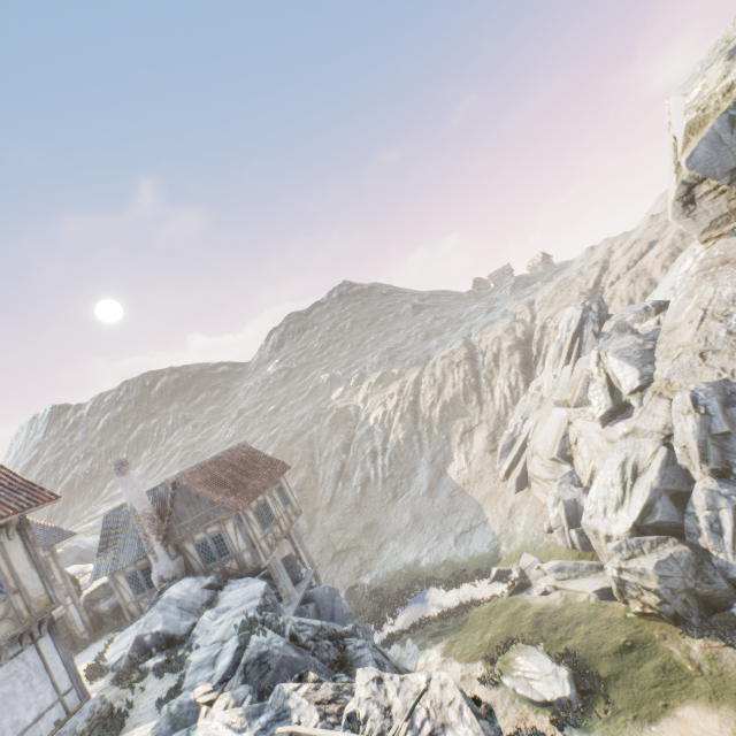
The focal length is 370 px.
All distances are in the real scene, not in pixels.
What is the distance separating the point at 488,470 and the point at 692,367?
19.8 m

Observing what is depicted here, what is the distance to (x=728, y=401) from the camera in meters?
16.4

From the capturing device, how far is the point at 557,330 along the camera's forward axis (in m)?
42.6

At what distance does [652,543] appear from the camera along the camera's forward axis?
16406 millimetres

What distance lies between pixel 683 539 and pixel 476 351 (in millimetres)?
41644

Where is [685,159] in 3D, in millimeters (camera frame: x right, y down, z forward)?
(14878, -9766, 17219)

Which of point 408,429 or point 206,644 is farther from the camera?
point 408,429

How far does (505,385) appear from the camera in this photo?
42562mm

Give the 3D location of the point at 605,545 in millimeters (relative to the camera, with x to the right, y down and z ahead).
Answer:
(12352, 9241, 19141)

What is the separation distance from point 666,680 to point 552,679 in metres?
3.68

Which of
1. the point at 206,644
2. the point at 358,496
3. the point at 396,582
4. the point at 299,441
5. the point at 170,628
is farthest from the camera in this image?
the point at 299,441

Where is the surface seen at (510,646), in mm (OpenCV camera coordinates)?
(6398, 12563, 16578)

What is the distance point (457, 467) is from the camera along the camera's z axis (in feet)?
127

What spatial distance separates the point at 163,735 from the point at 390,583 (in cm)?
2349

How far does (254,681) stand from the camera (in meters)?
10.1

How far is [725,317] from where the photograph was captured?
58.5 feet

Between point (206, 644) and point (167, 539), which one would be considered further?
point (167, 539)

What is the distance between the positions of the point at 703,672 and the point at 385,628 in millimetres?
18183

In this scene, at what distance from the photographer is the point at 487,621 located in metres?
19.8

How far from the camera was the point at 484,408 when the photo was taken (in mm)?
42938

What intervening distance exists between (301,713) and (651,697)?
12.4 metres

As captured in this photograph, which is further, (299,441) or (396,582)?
(299,441)

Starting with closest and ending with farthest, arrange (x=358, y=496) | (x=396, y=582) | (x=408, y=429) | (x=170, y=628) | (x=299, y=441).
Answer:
(x=170, y=628) < (x=396, y=582) < (x=358, y=496) < (x=408, y=429) < (x=299, y=441)
